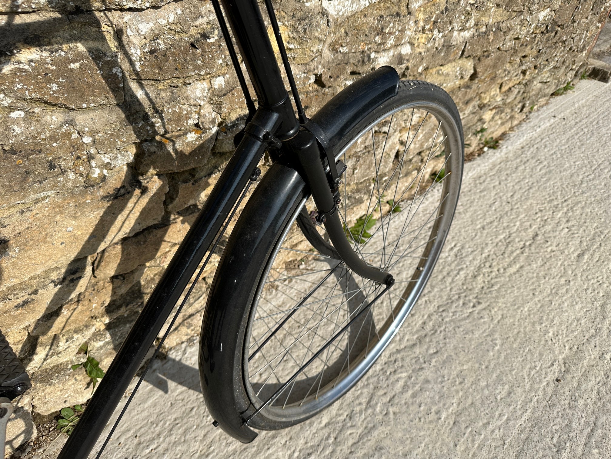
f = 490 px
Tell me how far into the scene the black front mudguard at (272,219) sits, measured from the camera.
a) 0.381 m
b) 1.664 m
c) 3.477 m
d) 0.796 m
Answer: d) 0.796 m
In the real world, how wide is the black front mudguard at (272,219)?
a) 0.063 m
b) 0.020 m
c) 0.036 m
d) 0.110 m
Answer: a) 0.063 m
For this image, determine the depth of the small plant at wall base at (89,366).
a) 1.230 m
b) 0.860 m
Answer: a) 1.230 m
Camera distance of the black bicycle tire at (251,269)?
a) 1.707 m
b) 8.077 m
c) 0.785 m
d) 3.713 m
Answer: c) 0.785 m
